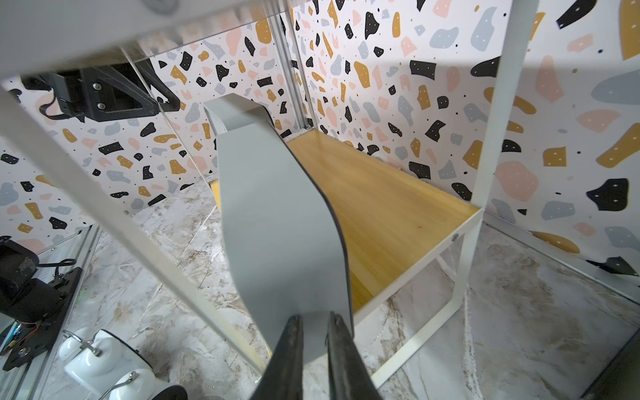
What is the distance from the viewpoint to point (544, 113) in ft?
0.92

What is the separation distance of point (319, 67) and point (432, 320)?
2.084 feet

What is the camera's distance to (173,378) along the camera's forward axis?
31.0 centimetres

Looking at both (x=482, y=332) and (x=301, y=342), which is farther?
(x=482, y=332)

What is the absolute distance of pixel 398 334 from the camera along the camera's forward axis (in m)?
0.28

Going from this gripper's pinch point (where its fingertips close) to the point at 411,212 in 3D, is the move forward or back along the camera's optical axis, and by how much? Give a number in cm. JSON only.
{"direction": "forward", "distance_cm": 11.1}

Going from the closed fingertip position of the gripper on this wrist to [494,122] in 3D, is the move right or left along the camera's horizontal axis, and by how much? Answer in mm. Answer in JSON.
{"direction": "right", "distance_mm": 122}

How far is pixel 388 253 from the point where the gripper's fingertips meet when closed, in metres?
0.10

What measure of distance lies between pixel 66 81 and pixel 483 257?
1.862 ft

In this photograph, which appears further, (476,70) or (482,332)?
(476,70)

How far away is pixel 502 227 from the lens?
36.5 cm

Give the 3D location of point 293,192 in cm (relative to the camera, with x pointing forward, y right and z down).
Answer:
(9.8, -0.9, -0.3)

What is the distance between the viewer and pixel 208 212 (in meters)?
0.59

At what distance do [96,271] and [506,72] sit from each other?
779mm

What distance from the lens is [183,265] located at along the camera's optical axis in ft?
1.54

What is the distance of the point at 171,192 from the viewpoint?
77.9cm

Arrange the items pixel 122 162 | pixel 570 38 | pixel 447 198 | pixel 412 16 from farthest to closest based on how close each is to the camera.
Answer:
pixel 122 162 → pixel 412 16 → pixel 570 38 → pixel 447 198

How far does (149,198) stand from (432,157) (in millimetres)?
858

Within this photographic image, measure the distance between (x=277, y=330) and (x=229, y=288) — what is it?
346mm

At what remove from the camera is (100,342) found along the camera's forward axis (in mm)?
263

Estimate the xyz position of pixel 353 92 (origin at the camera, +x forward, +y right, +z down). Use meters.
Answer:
(0.572, 0.096, -0.254)

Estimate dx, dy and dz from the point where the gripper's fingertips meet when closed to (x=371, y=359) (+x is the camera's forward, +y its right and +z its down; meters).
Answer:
(0.174, 0.067, 0.130)

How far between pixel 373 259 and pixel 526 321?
23.0 cm

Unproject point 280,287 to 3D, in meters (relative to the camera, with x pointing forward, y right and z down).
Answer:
(0.083, -0.013, 0.031)

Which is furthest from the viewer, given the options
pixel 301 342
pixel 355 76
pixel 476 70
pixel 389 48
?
pixel 355 76

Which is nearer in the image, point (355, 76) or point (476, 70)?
point (476, 70)

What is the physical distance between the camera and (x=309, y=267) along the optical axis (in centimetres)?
8.4
